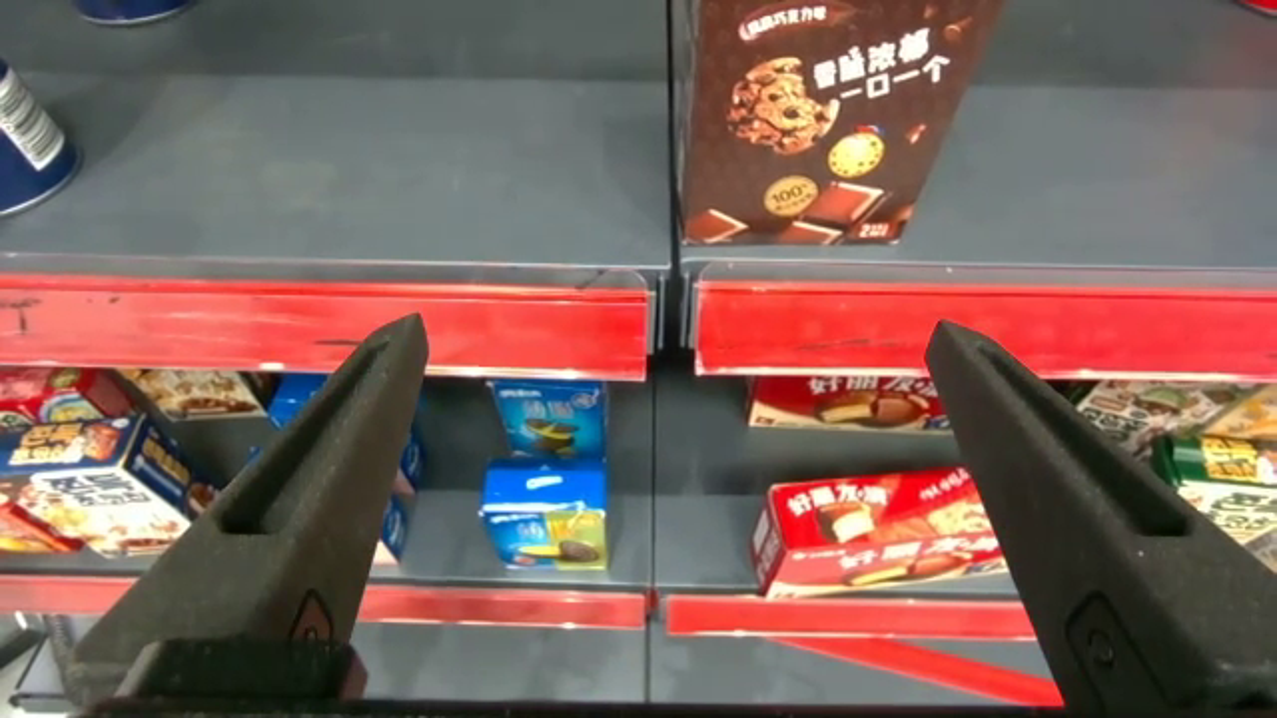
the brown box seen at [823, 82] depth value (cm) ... 20.3
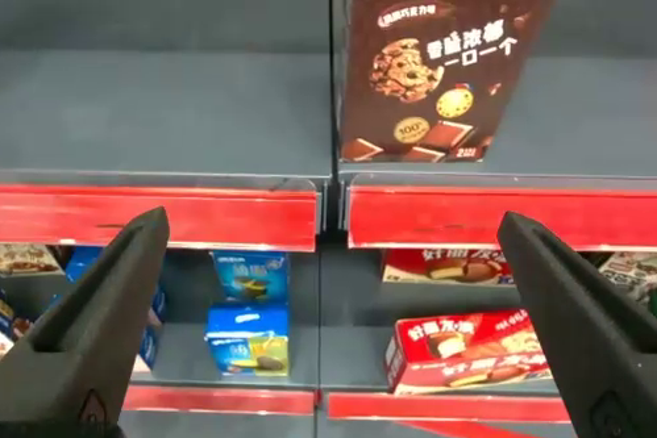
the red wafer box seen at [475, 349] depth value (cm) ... 49.3
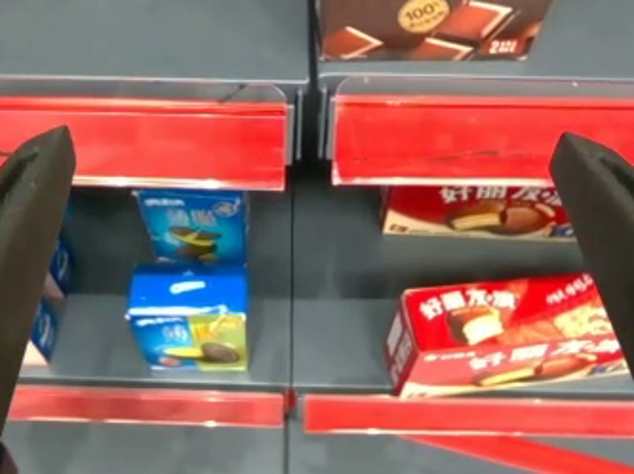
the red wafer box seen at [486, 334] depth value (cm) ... 49.3
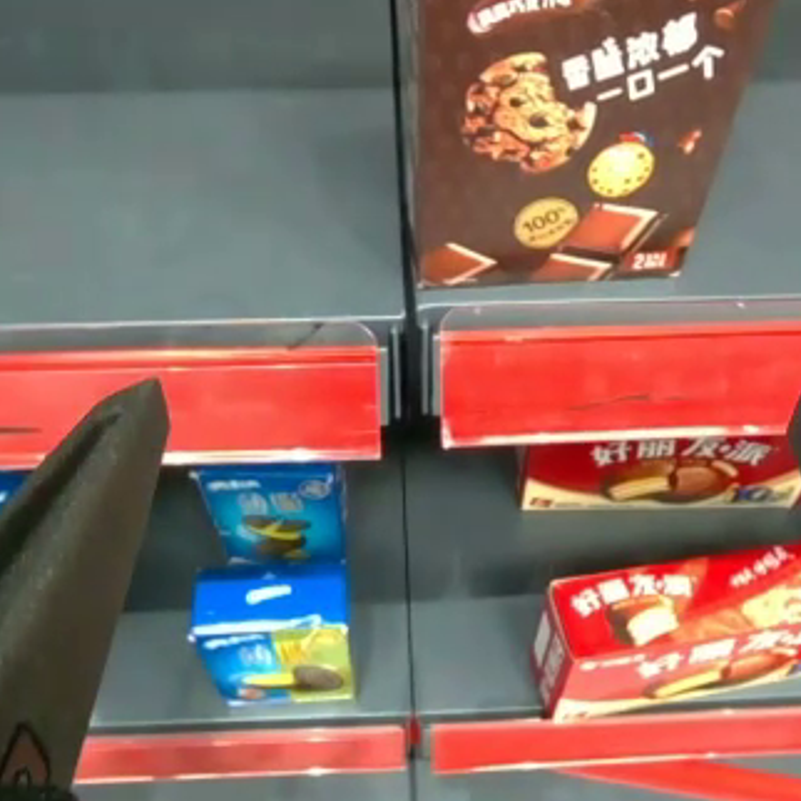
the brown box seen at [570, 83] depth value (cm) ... 20.8
